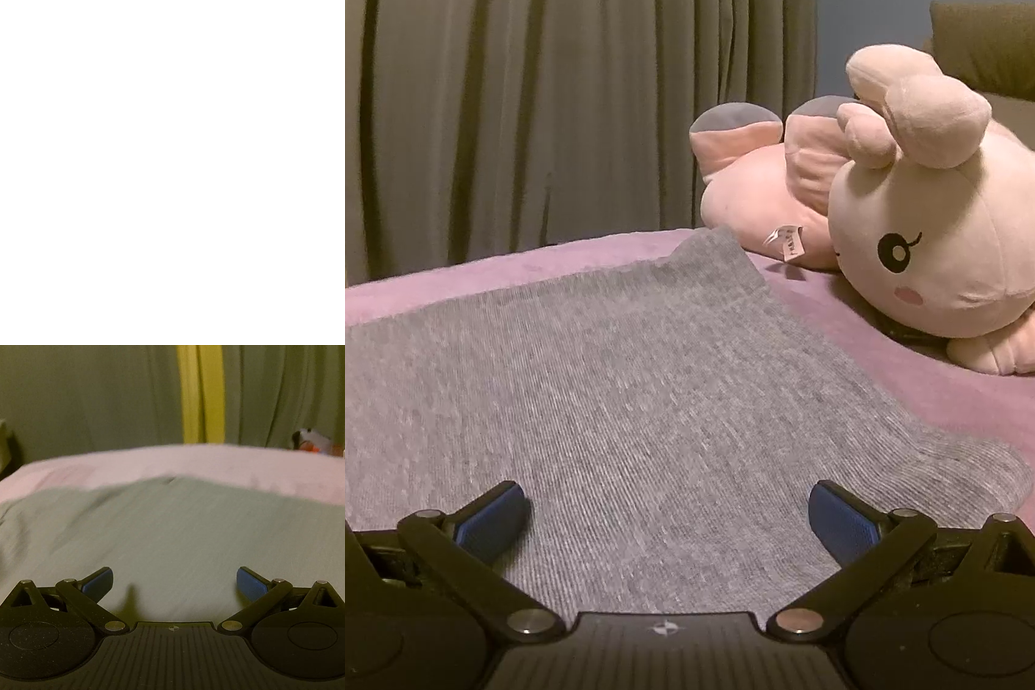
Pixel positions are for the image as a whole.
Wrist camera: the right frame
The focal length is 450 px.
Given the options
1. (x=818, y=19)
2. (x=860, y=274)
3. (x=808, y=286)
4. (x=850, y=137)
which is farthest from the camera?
(x=818, y=19)

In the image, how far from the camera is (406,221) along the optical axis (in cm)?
97.8

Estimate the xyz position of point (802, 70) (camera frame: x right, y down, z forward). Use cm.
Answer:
(39.3, -95.1, 133.3)

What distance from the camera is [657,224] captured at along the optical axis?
1334 mm

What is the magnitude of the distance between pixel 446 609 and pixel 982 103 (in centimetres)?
29.0

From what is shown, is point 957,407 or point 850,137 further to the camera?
point 850,137

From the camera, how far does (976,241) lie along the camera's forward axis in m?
0.22

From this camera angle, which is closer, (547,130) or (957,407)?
(957,407)

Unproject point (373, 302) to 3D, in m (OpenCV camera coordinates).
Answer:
(-0.272, -0.042, 0.325)

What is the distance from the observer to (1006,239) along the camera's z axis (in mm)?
217

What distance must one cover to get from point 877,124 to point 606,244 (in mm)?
313

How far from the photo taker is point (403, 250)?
3.275 feet

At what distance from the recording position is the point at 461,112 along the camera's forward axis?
0.97 metres

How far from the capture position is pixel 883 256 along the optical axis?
0.27m

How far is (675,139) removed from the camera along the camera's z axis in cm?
126.1

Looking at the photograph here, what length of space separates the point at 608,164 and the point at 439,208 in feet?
1.60

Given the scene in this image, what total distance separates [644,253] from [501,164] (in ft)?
2.90
